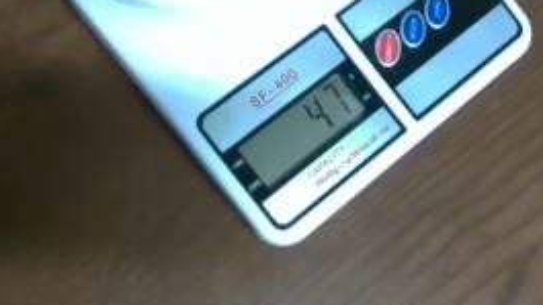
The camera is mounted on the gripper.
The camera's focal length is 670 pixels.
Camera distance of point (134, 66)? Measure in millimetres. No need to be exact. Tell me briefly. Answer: About 260 mm.
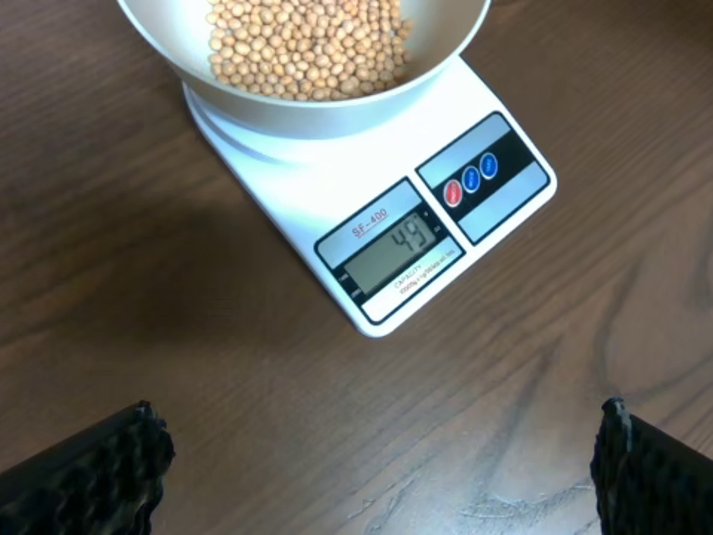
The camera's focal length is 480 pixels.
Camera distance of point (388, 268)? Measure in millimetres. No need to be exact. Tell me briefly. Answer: About 264 mm.
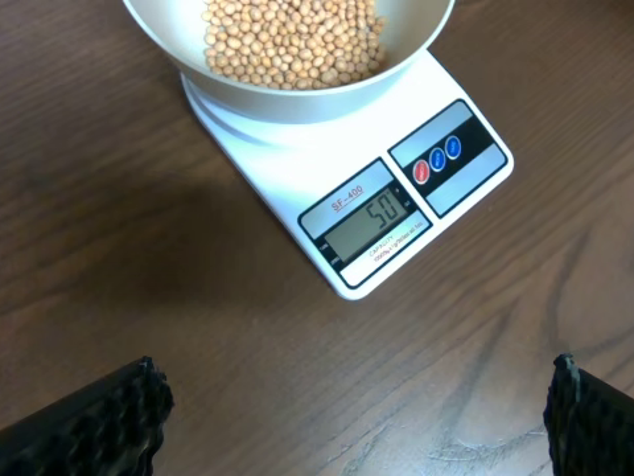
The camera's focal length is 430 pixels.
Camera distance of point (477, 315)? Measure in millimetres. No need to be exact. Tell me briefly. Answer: About 272 mm.
